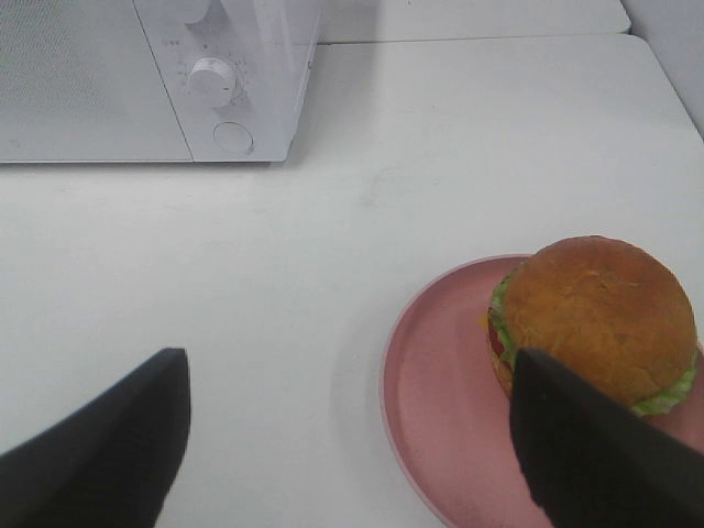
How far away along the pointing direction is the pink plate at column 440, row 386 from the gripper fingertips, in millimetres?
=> 211 mm
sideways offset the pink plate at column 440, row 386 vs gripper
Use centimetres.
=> right: 6.4 cm
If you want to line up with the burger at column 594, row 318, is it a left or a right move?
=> right
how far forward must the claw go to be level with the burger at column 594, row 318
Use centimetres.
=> 15.2 cm
